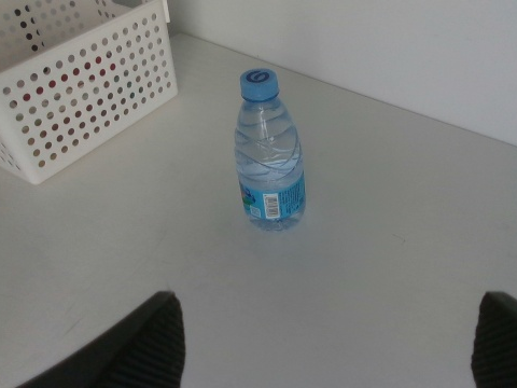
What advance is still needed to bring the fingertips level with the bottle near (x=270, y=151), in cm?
31.8
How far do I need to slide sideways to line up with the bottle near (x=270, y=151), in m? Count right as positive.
-0.036
